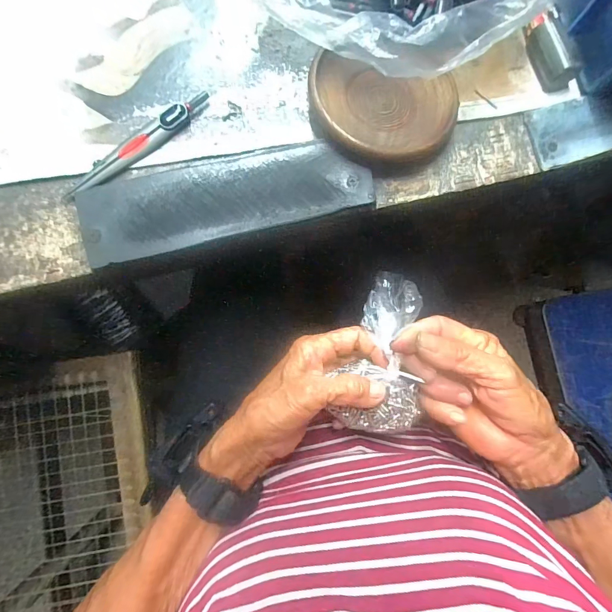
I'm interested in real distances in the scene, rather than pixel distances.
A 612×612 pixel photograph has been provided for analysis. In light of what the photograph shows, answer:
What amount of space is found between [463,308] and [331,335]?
0.848m

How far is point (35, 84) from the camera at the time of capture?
0.950 ft

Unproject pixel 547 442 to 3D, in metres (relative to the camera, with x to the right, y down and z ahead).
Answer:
(0.155, 0.087, 0.237)

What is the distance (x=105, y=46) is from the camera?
0.297 meters

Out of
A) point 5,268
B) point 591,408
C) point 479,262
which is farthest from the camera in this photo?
point 479,262

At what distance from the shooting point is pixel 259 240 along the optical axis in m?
0.547

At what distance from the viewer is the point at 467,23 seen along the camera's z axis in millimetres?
282

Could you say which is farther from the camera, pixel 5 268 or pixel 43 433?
pixel 43 433

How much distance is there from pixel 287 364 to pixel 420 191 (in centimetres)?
17.3

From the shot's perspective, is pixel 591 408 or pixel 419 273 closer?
pixel 591 408

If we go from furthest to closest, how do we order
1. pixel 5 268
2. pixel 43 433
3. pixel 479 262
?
1. pixel 479 262
2. pixel 43 433
3. pixel 5 268

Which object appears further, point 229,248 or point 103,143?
point 229,248

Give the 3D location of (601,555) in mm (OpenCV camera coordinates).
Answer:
(190, 160, 239)

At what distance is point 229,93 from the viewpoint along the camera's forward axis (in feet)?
0.975

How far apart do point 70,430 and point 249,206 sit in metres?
0.342

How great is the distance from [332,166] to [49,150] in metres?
0.213

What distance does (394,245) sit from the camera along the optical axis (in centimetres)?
99.6

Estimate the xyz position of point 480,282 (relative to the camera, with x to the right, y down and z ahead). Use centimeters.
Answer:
(45.7, -6.1, 97.1)

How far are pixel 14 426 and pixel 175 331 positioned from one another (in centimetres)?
20.3

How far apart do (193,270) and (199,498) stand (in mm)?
314

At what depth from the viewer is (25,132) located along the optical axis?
282 millimetres

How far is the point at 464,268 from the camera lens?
97.9cm

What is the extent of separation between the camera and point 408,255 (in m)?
1.000
